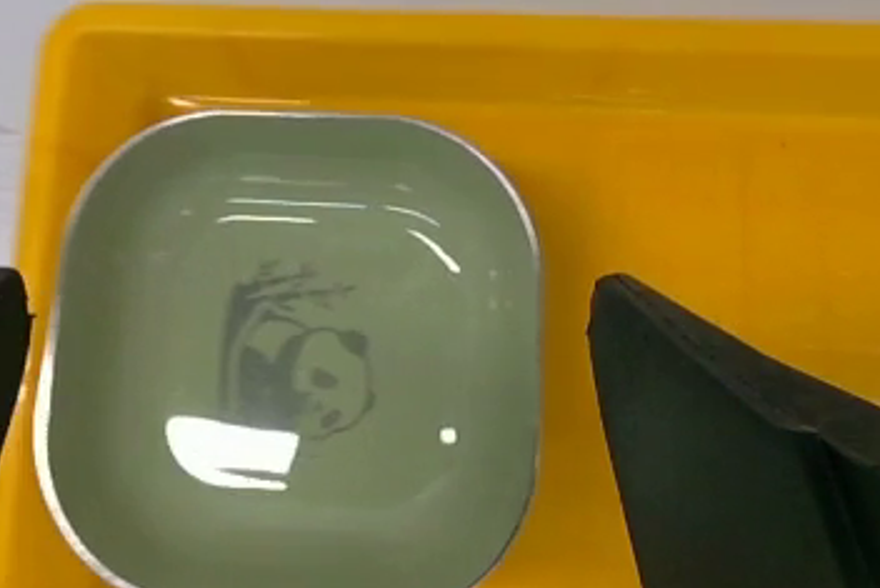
Pushing it away from the image centre, which direction does the green plate at pixel <291, 364> go: left or right?
(A) left
(B) right
A
Would the yellow bin at pixel <771, 226> appear on the left or right if this photo were shown unmirrored?
(A) right
(B) left
A
